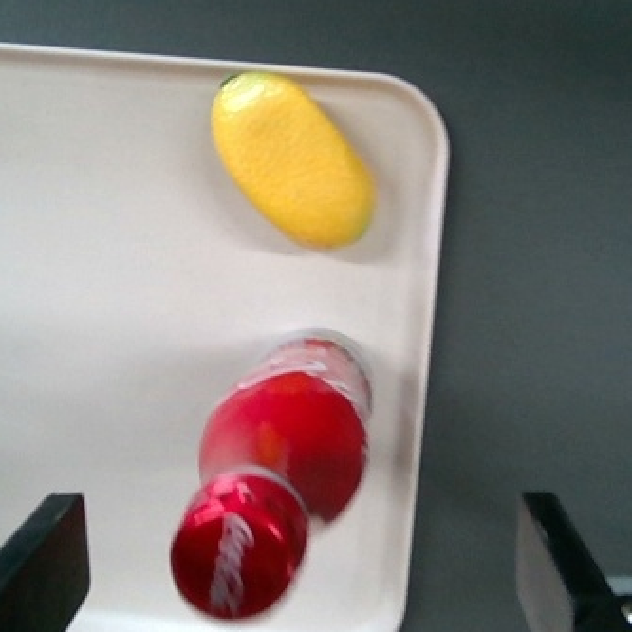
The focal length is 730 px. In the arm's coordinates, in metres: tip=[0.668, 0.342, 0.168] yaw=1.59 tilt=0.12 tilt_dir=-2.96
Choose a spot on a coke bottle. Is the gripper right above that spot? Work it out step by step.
Coke bottle: pixel (270, 475)
Going straight down, the gripper lands at: (303, 475)
Offset right in the picture ≈ -0.007 m
Offset up in the picture ≈ 0.001 m
Picture right, in the arm's axes = (cos(yaw), sin(yaw)) = (cos(1.59), sin(1.59)) = (-0.019, 1.000)
Picture up, in the arm's axes = (-sin(yaw), cos(yaw)) = (-1.000, -0.019)
Move = offset right × picture right + offset up × picture up = -0.007 × (-0.019, 1.000) + 0.001 × (-1.000, -0.019) = (-0.001, -0.007) m
Target = tip + move = (0.668, 0.342) + (-0.001, -0.007) = (0.667, 0.335) m
Distance to move = √((-0.001)² + (-0.007)²) = 0.007 m
Lined up (within 0.02 m)? 0.007 < 0.02, so yes
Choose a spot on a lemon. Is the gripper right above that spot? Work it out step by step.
Lemon: pixel (291, 160)
Going straight down, the gripper lands at: (303, 475)
Offset right in the picture ≈ -0.012 m
Offset up in the picture ≈ 0.091 m
Picture right, in the arm's axes = (cos(yaw), sin(yaw)) = (cos(1.59), sin(1.59)) = (-0.019, 1.000)
Picture up, in the arm's axes = (-sin(yaw), cos(yaw)) = (-1.000, -0.019)
Move = offset right × picture right + offset up × picture up = -0.012 × (-0.019, 1.000) + 0.091 × (-1.000, -0.019) = (-0.091, -0.014) m
Target = tip + move = (0.668, 0.342) + (-0.091, -0.014) = (0.577, 0.328) m
Distance to move = √((-0.091)² + (-0.014)²) = 0.092 m
Lined up (within 0.02 m)? 0.092 ≥ 0.02, so no
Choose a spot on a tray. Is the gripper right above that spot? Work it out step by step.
Tray: pixel (10, 369)
Going straight down, the gripper lands at: (303, 475)
Offset right in the picture ≈ -0.150 m
Offset up in the picture ≈ 0.003 m
Picture right, in the arm's axes = (cos(yaw), sin(yaw)) = (cos(1.59), sin(1.59)) = (-0.019, 1.000)
Picture up, in the arm's axes = (-sin(yaw), cos(yaw)) = (-1.000, -0.019)
Move = offset right × picture right + offset up × picture up = -0.150 × (-0.019, 1.000) + 0.003 × (-1.000, -0.019) = (0.000, -0.150) m
Target = tip + move = (0.668, 0.342) + (0.000, -0.150) = (0.668, 0.192) m
Distance to move = √(0.000² + (-0.150)²) = 0.150 m
Lined up (within 0.02 m)? 0.150 ≥ 0.02, so no
